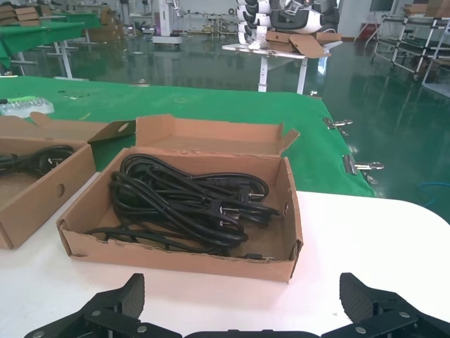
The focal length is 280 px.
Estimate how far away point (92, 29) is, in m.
5.137
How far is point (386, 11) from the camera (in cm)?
462.8
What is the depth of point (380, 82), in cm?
358.7
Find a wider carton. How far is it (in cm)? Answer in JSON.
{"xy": [180, 142], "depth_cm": 57.2}
